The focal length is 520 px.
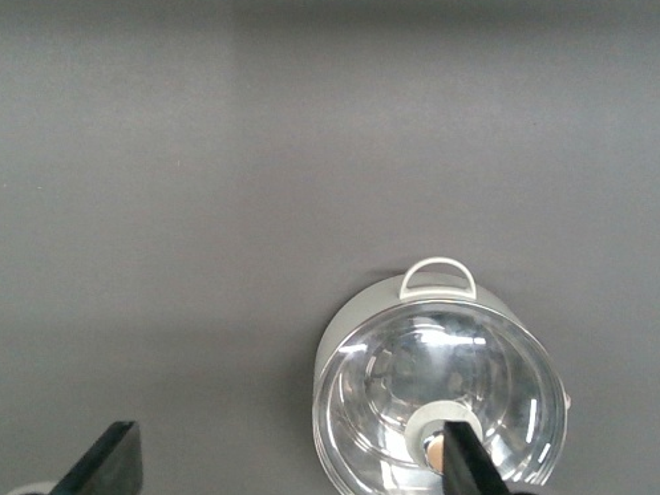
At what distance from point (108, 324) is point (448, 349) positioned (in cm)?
40.8

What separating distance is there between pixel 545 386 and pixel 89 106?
0.576 m

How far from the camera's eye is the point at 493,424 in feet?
1.897

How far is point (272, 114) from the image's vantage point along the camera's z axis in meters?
0.583

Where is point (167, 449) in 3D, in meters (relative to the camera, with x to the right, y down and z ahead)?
(-0.207, 0.257, 0.642)

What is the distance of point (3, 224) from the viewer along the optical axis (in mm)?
607

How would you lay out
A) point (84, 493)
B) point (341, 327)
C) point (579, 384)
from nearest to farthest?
point (84, 493), point (341, 327), point (579, 384)

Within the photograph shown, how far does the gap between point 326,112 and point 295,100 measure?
3.7cm

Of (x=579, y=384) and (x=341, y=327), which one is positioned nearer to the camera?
(x=341, y=327)

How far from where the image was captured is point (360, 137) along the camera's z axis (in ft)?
1.917

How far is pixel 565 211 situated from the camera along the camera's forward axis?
1.938 ft

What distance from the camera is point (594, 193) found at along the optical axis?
587 mm

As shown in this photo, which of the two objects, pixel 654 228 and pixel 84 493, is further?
pixel 654 228

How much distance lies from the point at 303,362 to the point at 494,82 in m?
0.390

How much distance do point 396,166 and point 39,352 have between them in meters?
0.495

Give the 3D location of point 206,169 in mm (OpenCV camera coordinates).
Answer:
(-143, -90, 592)

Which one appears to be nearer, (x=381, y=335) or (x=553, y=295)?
(x=381, y=335)

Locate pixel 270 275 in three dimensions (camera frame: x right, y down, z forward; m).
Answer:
(-0.071, 0.033, 0.608)

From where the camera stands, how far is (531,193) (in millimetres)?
589

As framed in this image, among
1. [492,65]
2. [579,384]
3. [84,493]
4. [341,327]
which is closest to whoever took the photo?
[84,493]

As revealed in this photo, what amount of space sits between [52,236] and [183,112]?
0.221m

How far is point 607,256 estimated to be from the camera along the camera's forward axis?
596 mm

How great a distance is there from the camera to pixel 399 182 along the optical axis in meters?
0.590
